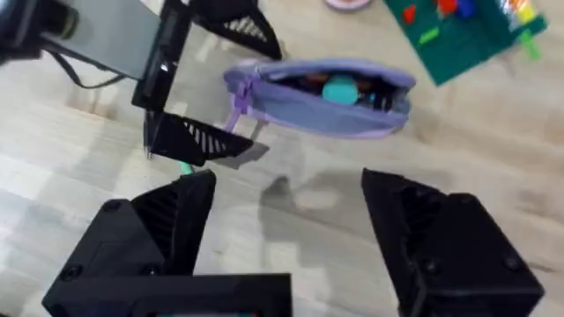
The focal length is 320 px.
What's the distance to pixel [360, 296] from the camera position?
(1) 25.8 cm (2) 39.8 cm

(2)

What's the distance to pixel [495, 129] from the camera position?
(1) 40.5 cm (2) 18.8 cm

(1)

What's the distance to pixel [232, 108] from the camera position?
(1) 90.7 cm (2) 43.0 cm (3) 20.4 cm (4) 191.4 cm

(2)

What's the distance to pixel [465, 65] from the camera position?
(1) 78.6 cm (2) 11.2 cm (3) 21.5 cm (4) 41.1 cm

(4)

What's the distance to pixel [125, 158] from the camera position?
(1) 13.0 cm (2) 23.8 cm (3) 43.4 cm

(3)

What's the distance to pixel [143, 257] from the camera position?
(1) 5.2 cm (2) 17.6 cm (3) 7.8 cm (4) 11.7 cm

(4)

